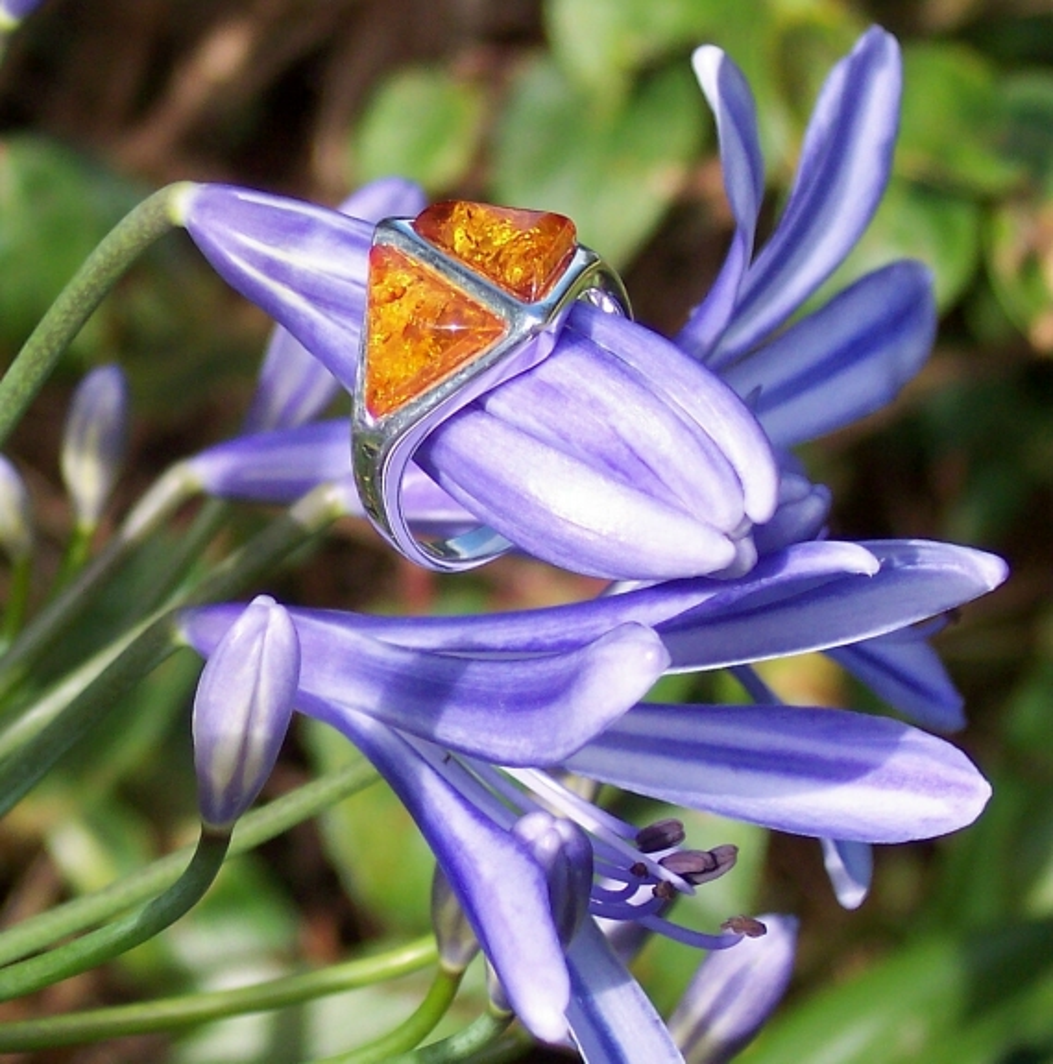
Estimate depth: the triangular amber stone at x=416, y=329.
15.8cm
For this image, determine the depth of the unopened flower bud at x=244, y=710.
15.5cm
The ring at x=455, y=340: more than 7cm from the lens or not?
yes
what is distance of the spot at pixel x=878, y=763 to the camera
16.3cm
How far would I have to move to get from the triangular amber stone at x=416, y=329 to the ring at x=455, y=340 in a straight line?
0.3cm
